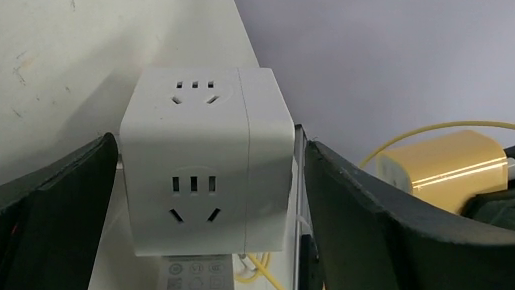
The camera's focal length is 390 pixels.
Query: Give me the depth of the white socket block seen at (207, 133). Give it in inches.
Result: 4.9 inches
